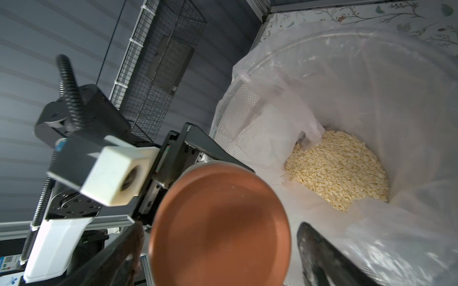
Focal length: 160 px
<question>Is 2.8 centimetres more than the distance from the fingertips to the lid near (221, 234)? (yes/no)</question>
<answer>Yes</answer>
